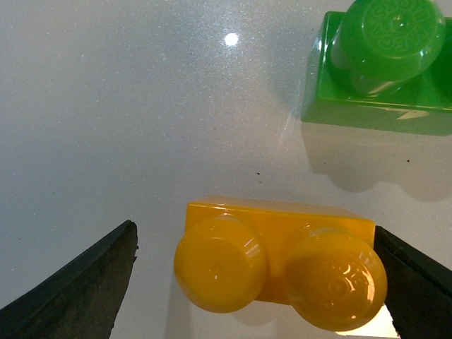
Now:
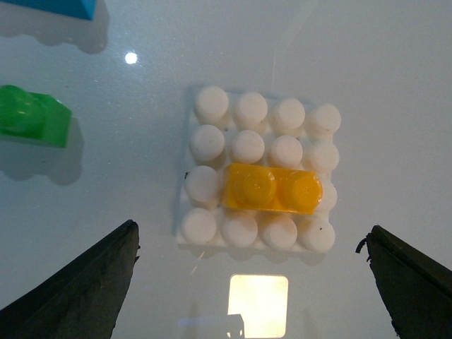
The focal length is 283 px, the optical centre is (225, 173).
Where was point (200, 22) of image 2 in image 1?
out of view
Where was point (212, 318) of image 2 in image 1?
out of view
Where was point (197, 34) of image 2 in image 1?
out of view
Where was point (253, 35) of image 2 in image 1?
out of view
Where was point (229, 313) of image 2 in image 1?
out of view
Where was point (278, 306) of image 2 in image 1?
out of view
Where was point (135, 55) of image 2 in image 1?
out of view
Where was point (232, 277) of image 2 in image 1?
out of view
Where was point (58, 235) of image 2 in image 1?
hidden
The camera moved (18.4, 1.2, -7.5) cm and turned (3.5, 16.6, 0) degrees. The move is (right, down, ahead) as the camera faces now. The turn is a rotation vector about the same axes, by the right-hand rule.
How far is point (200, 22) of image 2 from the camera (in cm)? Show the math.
In image 1: out of view, so can't triangulate
Depth ≈ 25.3 cm
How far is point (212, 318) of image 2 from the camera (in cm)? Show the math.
In image 1: out of view, so can't triangulate
Depth ≈ 23.1 cm
